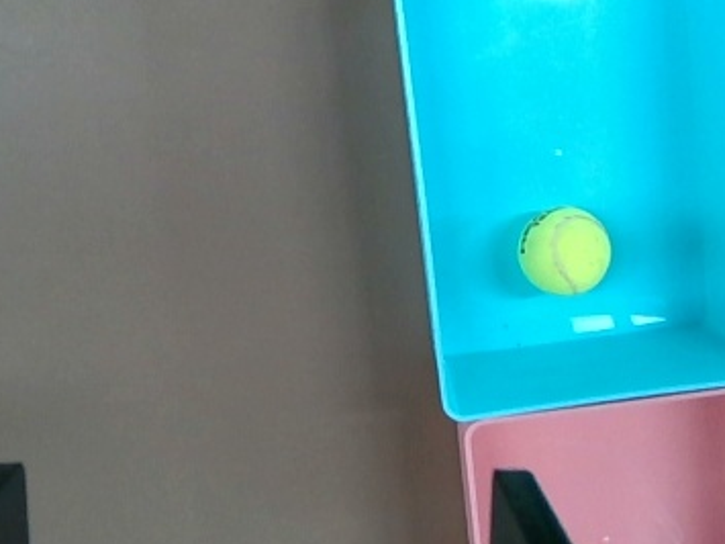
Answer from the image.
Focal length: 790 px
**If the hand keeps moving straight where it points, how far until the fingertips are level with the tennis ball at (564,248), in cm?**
Approx. 39.9 cm

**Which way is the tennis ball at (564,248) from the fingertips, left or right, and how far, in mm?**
Right: 191 mm

